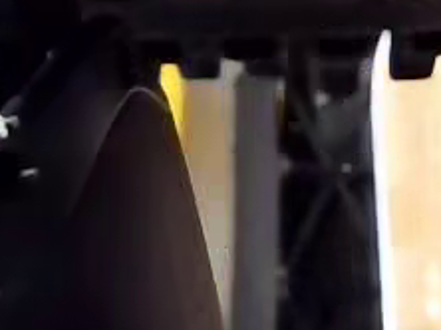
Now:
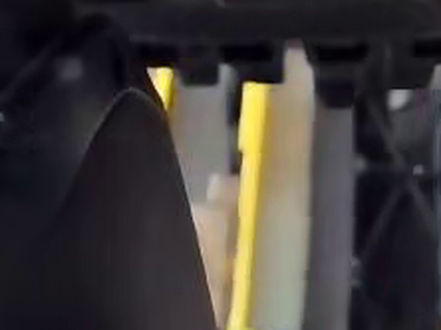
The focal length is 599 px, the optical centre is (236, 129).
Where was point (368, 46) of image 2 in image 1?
on the gripper
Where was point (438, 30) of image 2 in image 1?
on the gripper
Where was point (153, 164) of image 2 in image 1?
on the gripper
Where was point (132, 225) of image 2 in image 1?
on the gripper
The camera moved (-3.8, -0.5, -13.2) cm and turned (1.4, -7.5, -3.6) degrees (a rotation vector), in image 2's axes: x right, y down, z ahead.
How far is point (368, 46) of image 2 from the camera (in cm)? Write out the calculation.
Same point in image 1: it moves with the camera, so can't triangulate
Depth by eye: about 8.7 cm
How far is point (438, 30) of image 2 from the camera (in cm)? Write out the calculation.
Same point in image 1: it moves with the camera, so can't triangulate
Depth by eye: about 8.0 cm
